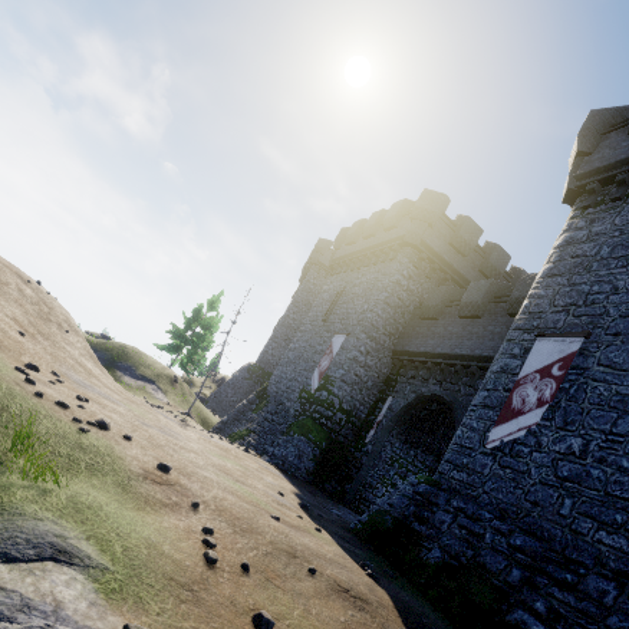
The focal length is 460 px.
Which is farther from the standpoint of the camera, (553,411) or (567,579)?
(553,411)

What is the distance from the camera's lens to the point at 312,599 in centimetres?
644

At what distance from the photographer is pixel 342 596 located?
275 inches

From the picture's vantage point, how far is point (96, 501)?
18.5 feet

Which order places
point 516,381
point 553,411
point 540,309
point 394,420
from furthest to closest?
1. point 394,420
2. point 540,309
3. point 516,381
4. point 553,411

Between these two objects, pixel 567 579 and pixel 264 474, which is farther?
pixel 264 474

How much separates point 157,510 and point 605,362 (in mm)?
11416

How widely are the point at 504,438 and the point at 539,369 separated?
2296 mm

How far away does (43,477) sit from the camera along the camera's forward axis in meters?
6.02

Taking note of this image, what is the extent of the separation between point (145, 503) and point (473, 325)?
1765cm

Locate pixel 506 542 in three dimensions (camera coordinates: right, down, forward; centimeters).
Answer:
(458, 545, 1045)

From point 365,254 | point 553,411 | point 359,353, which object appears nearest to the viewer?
point 553,411

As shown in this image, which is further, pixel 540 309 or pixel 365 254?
pixel 365 254

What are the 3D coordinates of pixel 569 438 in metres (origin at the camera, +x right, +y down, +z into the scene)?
(6.44, 3.19, 11.44)

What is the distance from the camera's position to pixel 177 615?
4375 mm

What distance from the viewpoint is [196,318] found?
48.0 meters

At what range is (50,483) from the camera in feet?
19.1

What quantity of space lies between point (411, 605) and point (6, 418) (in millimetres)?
8069

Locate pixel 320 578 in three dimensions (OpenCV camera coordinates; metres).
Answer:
(0.11, 4.43, 7.20)

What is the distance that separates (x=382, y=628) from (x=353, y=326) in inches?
781

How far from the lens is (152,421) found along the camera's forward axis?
1363 centimetres

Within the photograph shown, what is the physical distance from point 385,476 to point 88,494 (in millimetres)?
18883

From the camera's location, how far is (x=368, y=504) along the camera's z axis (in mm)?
21966
